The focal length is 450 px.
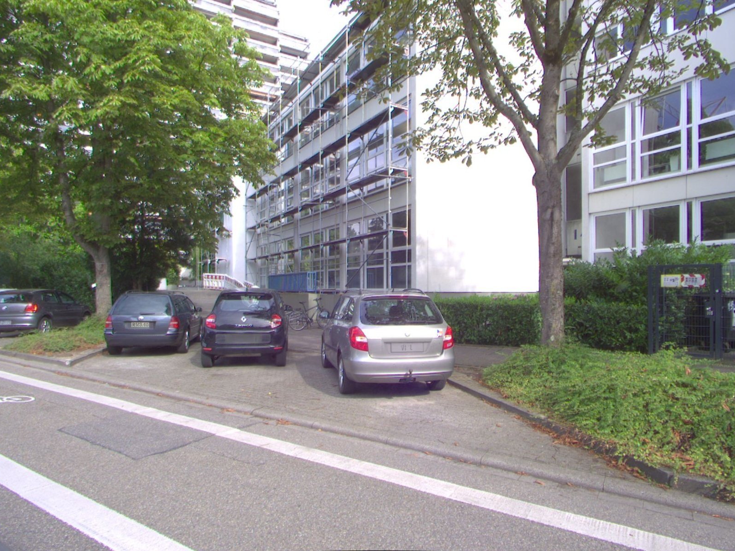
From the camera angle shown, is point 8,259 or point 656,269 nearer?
point 656,269

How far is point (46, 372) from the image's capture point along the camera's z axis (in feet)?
27.8

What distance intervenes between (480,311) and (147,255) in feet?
58.4

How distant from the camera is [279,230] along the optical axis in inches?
1089

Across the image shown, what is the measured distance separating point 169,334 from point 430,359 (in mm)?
6619

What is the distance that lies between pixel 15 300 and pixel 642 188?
2076 centimetres

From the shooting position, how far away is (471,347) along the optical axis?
37.7ft

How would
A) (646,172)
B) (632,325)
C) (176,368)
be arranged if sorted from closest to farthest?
(176,368) < (632,325) < (646,172)

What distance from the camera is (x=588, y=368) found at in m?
5.81

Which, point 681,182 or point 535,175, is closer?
point 535,175

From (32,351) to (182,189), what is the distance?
9208 mm

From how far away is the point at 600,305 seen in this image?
34.3 feet

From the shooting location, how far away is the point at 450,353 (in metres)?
6.23

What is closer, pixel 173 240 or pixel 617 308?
pixel 617 308

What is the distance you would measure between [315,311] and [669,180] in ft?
42.1

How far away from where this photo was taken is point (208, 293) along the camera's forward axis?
27952mm

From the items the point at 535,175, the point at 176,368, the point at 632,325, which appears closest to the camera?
the point at 535,175

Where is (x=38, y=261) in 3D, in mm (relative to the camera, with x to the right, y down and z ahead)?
(-19853, -775, 27639)

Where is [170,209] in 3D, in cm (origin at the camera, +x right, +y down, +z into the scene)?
(-849, -273, 1964)

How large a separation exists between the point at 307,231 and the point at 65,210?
11636 millimetres

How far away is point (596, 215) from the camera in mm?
17151

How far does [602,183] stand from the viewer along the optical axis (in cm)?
1775

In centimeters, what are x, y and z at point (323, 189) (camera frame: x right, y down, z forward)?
(-219, -410, 2267)
